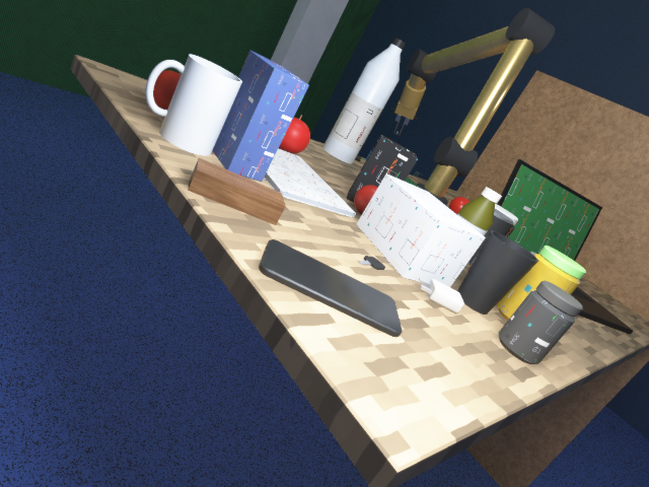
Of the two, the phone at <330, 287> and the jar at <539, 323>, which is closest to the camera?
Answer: the phone
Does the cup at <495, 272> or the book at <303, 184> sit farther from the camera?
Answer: the book
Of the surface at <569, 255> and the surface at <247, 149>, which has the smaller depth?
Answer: the surface at <247, 149>
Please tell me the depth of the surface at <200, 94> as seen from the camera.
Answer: approximately 61.5 cm
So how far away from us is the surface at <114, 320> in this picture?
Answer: approximately 141.6 cm
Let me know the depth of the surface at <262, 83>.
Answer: approximately 62.1 cm
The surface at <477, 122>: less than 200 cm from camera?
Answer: yes
